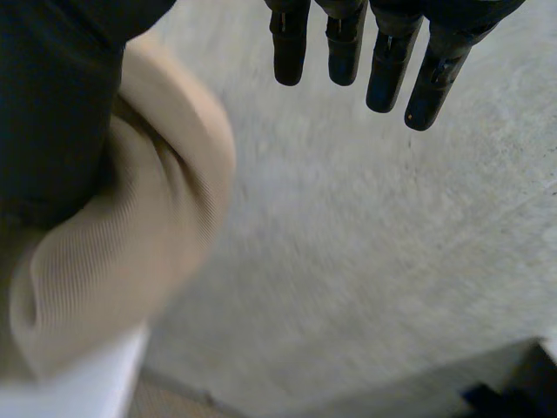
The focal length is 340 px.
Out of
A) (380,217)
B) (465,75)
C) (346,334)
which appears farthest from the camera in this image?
(346,334)

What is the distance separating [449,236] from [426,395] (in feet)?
1.98

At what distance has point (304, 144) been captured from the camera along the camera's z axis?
55.7 cm

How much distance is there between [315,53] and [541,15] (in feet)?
1.04

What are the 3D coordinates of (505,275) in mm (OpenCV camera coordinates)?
(504, 152, 746)

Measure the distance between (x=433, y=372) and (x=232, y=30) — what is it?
38.51 inches

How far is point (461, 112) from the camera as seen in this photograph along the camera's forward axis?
1.776ft

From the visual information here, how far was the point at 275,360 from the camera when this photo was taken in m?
0.87

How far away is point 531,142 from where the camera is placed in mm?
575

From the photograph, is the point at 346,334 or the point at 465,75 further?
the point at 346,334

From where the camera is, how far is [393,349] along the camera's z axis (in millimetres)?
871

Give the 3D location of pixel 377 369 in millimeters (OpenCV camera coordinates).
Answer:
(274, 439, 916)

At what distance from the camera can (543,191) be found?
24.81 inches

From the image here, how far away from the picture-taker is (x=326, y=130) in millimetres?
546

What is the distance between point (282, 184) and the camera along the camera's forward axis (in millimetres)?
594

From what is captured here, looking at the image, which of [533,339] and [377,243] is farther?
[533,339]

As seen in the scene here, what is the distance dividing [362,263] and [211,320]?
36.0cm

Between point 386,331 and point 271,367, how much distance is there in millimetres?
309

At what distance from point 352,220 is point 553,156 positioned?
363 mm

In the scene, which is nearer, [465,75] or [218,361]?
[465,75]

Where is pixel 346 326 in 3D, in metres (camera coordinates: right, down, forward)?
(0.169, 0.284, 0.809)

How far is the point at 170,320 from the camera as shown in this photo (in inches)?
30.26

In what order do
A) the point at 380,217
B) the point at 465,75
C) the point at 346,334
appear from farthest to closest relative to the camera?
1. the point at 346,334
2. the point at 380,217
3. the point at 465,75
